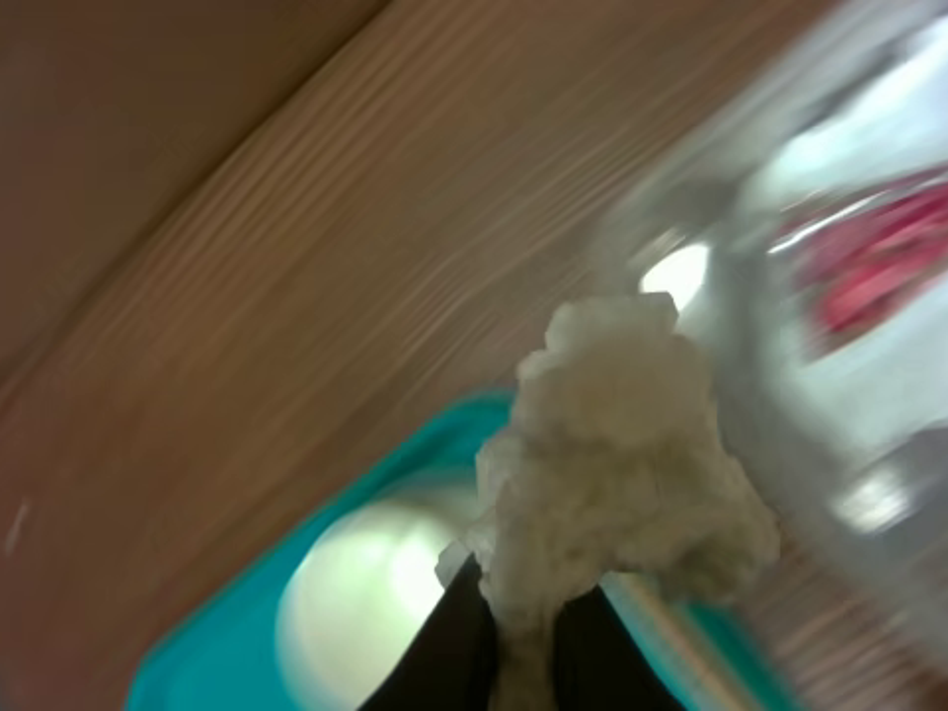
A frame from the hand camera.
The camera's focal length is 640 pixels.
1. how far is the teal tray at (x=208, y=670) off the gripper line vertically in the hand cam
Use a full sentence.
The gripper's vertical error to the teal tray, expressed in its own frame, is 238 millimetres down.
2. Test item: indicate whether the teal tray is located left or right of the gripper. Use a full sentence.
To line up with the teal tray, the gripper must shift left.
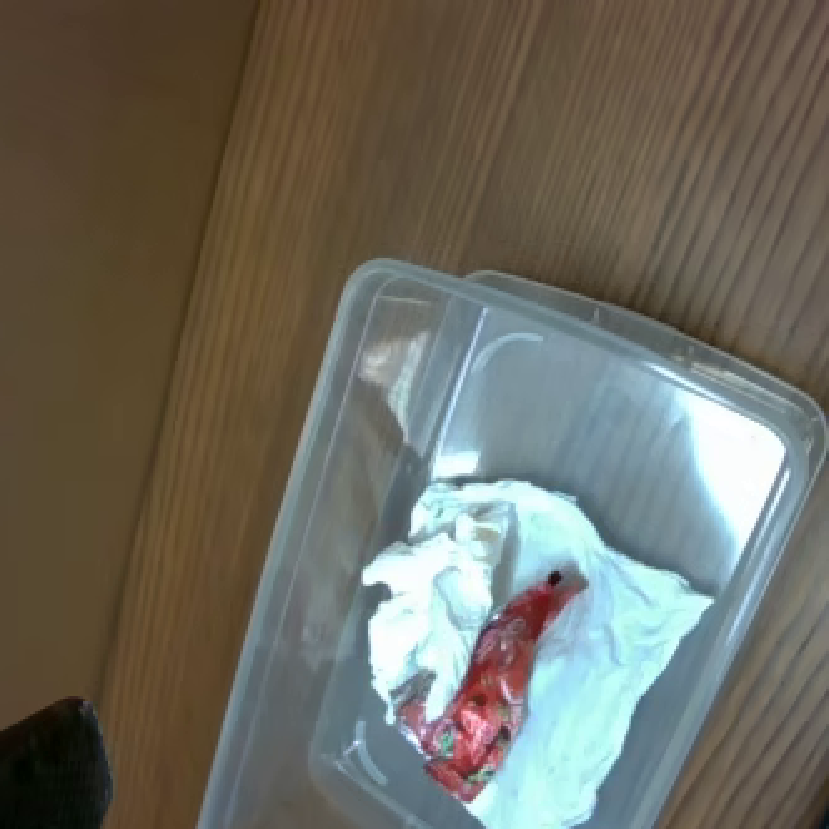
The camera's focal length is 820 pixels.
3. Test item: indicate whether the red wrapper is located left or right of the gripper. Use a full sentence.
To line up with the red wrapper, the gripper must shift left.
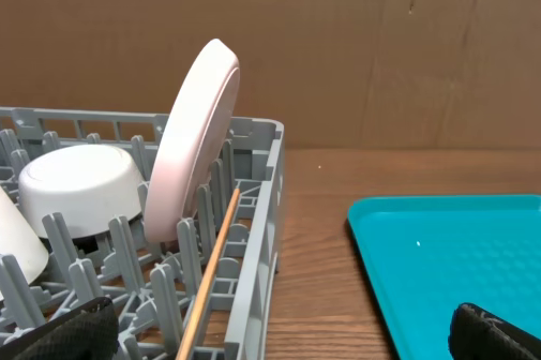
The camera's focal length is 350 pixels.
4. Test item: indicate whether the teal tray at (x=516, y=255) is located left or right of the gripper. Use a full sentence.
To line up with the teal tray, the gripper must shift right.
